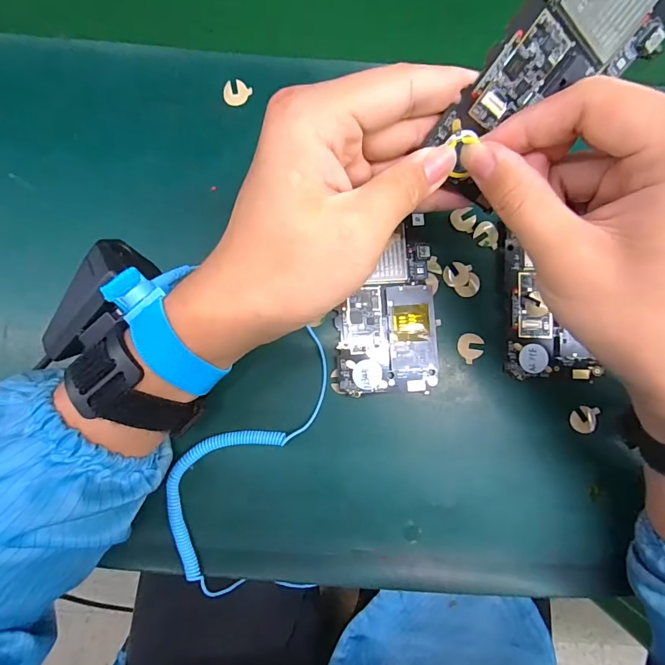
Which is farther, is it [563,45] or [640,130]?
[563,45]

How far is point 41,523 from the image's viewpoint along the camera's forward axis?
0.177 meters

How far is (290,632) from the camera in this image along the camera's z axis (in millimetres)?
398

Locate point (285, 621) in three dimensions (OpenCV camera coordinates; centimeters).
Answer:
(-4.6, 28.3, 40.1)

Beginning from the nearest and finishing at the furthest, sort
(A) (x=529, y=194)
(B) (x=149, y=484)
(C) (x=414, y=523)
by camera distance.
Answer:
(A) (x=529, y=194) < (B) (x=149, y=484) < (C) (x=414, y=523)

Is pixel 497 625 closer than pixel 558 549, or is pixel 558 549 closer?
pixel 558 549

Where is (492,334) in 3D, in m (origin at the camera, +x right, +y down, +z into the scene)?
(0.109, 0.001, 0.280)

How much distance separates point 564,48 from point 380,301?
0.158m

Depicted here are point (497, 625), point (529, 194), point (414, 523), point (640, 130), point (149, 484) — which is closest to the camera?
point (640, 130)

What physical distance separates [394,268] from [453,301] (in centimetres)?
4.7

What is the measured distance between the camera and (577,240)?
16.4 centimetres

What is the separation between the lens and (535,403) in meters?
0.279

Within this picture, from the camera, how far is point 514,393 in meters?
0.279

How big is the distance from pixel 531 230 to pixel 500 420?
0.150 meters

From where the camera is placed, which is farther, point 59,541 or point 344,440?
point 344,440

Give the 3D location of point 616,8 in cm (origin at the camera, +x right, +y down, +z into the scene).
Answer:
(11.6, -13.3, 16.8)

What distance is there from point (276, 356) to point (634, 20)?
0.797 feet

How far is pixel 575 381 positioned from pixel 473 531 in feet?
0.399

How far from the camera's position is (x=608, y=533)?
0.266 metres

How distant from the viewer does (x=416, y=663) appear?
1.314 ft

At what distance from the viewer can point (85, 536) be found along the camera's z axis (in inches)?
7.83

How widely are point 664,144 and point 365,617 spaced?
0.454 meters

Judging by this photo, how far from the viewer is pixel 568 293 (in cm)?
17.2
